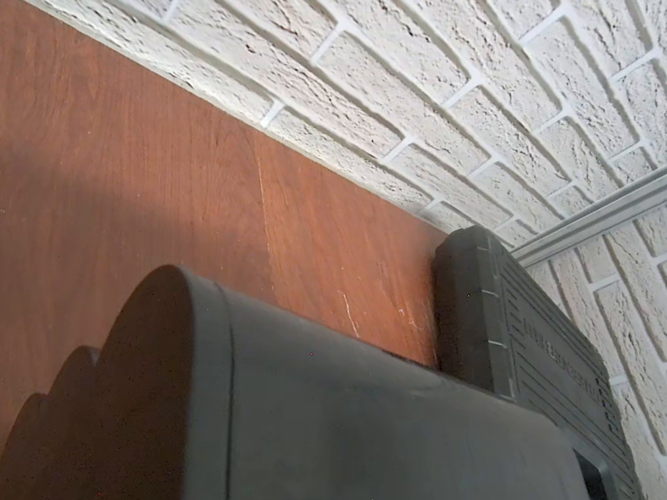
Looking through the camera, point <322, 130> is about 52.7 centimeters away.
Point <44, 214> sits 26.2 centimeters from the camera.
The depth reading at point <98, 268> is 27.1 centimeters.
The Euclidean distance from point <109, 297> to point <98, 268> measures 1.9 centimeters.
